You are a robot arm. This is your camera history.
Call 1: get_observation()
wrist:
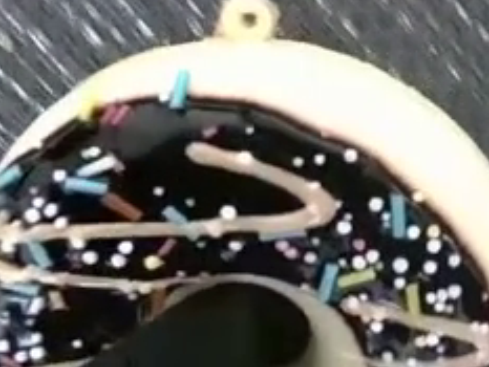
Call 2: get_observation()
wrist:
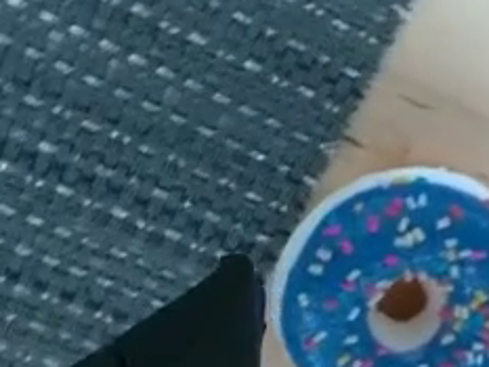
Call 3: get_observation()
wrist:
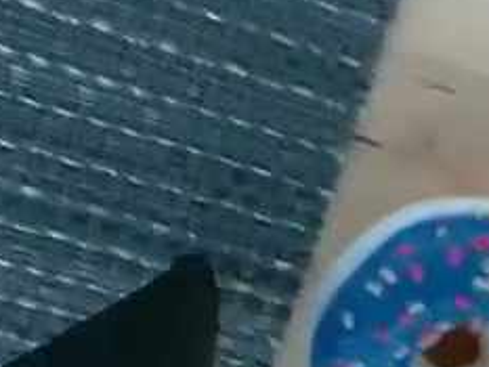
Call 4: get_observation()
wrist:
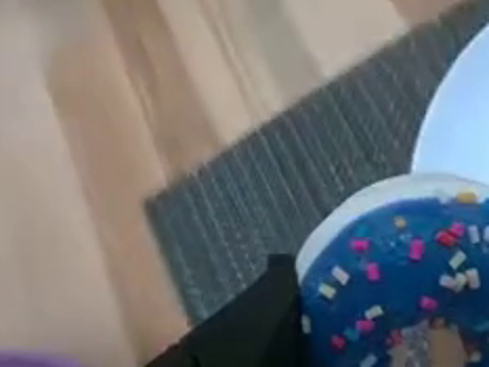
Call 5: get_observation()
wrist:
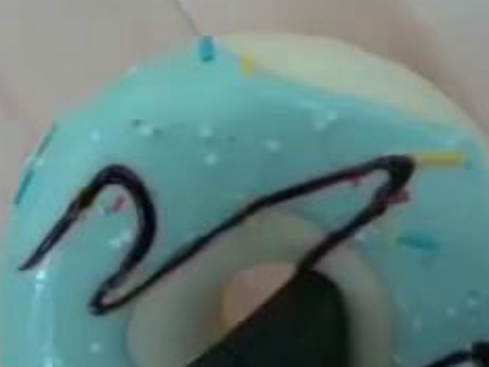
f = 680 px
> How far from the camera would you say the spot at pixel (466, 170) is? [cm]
8.6
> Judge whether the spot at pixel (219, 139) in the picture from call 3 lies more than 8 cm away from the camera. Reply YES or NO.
YES.
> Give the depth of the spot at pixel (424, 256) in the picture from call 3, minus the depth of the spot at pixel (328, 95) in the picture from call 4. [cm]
-21.0
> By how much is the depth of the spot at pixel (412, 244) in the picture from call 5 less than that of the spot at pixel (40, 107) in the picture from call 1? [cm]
2.7
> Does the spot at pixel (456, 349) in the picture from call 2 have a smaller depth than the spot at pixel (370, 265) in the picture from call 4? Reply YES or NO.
NO.
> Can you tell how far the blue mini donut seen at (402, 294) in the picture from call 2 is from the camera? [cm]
12.6
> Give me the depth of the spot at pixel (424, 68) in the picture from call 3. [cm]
10.2
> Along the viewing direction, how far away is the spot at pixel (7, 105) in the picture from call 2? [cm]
12.7
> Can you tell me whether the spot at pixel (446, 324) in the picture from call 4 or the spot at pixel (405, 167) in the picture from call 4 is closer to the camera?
spot at pixel (446, 324) in the picture from call 4
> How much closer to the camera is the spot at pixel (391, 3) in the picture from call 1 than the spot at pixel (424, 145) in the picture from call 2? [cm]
2.8
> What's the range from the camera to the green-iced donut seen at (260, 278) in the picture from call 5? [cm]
9.7
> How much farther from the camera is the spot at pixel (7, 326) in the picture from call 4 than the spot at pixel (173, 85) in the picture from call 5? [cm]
24.9
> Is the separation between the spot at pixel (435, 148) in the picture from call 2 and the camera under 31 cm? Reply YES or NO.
YES.
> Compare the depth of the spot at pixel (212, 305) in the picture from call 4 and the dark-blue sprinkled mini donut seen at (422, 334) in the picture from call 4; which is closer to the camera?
dark-blue sprinkled mini donut seen at (422, 334) in the picture from call 4
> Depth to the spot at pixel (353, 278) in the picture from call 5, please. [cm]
9.1
